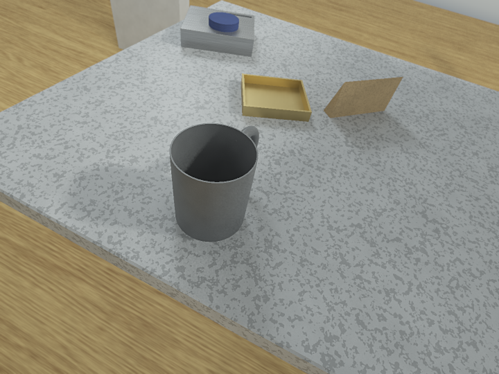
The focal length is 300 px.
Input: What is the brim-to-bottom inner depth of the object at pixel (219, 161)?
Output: roughly 8 centimeters
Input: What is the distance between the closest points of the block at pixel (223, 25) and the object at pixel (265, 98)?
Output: roughly 9 centimeters
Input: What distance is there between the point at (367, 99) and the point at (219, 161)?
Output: roughly 27 centimeters
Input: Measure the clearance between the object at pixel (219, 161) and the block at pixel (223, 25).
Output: roughly 28 centimeters
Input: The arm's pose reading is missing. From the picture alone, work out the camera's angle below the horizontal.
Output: roughly 48°
